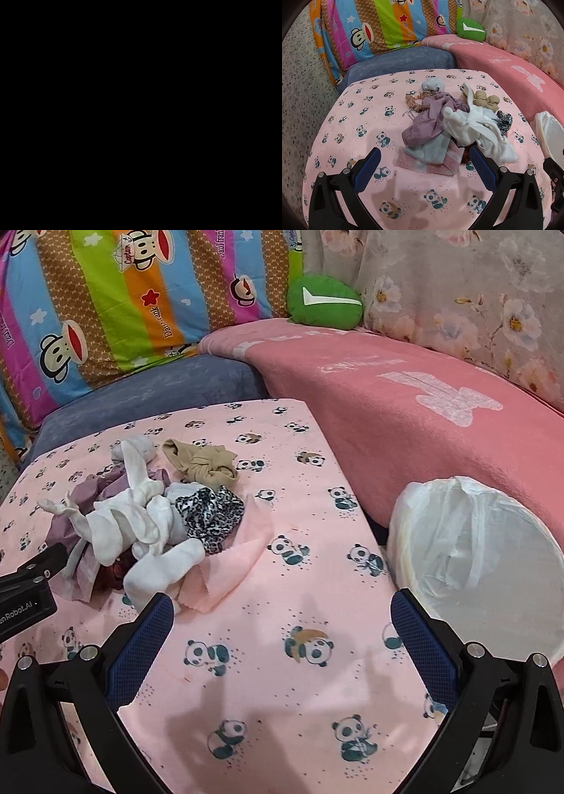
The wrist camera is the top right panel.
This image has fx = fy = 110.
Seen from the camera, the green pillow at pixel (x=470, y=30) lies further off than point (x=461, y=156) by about sixty-seven centimetres.
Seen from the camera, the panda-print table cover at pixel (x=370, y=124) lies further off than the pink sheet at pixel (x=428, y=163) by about eight centimetres.
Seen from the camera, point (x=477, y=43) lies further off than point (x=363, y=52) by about ten centimetres.
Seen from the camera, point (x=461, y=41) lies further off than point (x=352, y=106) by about forty-one centimetres.
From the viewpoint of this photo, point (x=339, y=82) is sixty-five centimetres away.
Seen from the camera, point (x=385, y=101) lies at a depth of twenty-nine centimetres.
